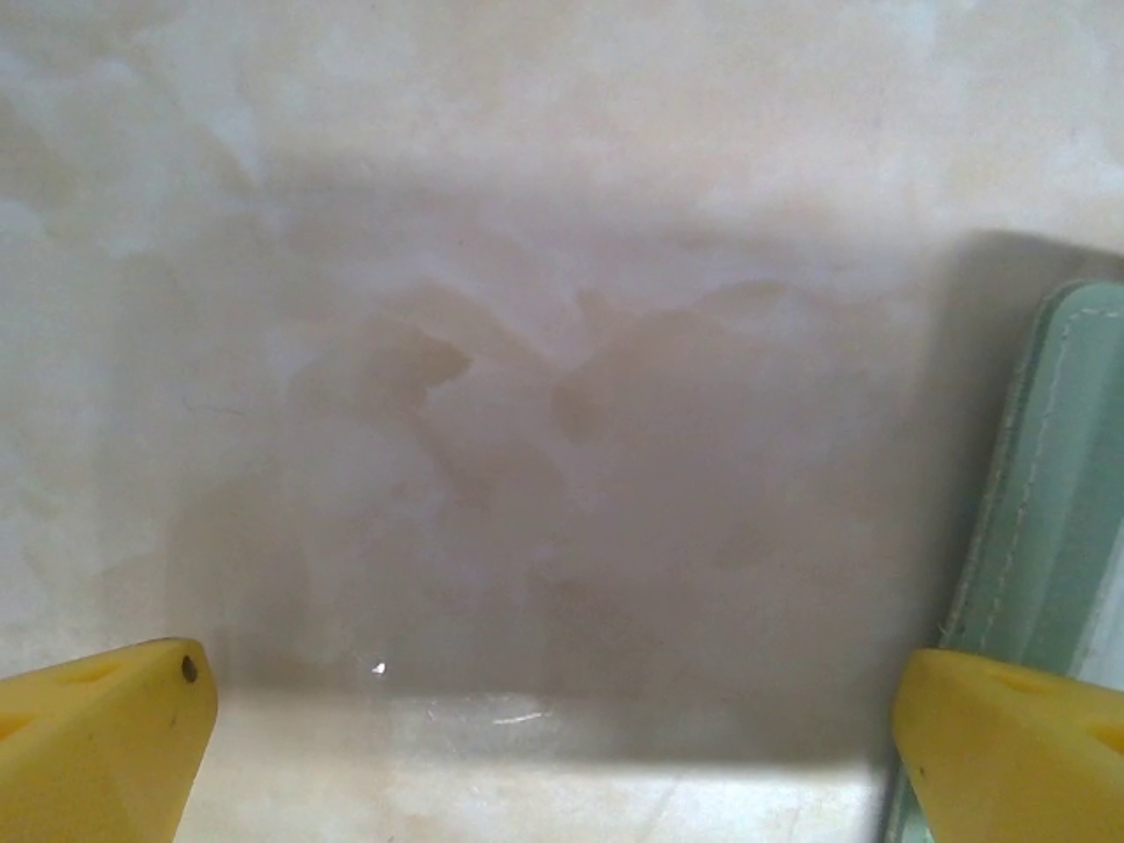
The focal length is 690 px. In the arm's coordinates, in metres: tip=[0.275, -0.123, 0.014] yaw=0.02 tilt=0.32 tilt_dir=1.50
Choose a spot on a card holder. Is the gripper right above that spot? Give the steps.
Card holder: at (1054, 510)
Spot straight below the gripper: (555, 663)
Gap right in the image ≈ 0.063 m
Gap up in the image ≈ 0.025 m
Image right, in the arm's axes = (cos(yaw), sin(yaw)) = (cos(0.02), sin(0.02)) = (1.000, 0.020)
Image up, in the arm's axes = (-sin(yaw), cos(yaw)) = (-0.020, 1.000)
Move = gap right × image right + gap up × image up = 0.063 × (1.000, 0.020) + 0.025 × (-0.020, 1.000) = (0.062, 0.026) m
New position = tip + move = (0.275, -0.123) + (0.062, 0.026) = (0.337, -0.097) m
Distance to move = √(0.062² + 0.026²) = 0.067 m
Lined up (within 0.02 m)? 0.067 ≥ 0.02, so no
